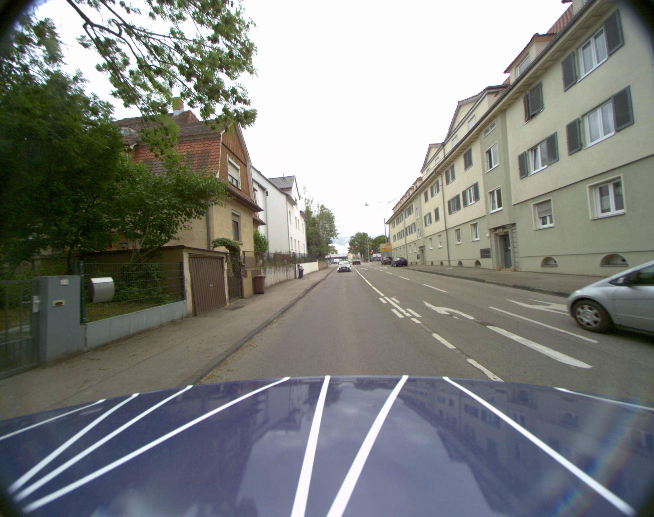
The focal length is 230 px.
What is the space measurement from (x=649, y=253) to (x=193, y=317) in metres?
15.2

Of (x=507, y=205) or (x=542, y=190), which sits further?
(x=507, y=205)

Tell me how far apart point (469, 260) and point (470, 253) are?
2.30 feet

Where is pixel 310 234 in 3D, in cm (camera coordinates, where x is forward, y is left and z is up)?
(3800, 288, 443)

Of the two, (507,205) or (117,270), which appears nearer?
(117,270)

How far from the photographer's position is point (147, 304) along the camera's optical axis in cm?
629

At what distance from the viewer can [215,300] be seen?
8.14m

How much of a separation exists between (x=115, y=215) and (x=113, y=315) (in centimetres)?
295

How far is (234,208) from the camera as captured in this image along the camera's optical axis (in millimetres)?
12589

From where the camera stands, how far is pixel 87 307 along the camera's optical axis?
4.07 metres

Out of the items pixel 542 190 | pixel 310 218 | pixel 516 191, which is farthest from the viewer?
pixel 310 218

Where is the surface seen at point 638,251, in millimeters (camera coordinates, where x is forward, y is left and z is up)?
(8152, -11001, 356)

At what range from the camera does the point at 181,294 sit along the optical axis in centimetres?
646

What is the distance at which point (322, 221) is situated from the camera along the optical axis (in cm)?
4330

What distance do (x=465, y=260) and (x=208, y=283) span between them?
803 inches

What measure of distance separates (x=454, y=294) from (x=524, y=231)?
770 cm

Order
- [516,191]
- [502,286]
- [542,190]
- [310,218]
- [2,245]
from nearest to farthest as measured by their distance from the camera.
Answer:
[2,245]
[502,286]
[542,190]
[516,191]
[310,218]

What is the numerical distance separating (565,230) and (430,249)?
1789cm

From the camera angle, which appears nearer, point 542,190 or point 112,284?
point 112,284

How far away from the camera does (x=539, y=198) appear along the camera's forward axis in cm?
1208

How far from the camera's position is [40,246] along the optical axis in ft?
17.9

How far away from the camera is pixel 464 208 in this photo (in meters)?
19.6

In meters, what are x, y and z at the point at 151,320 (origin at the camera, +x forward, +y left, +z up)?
(5.42, 4.19, -1.39)
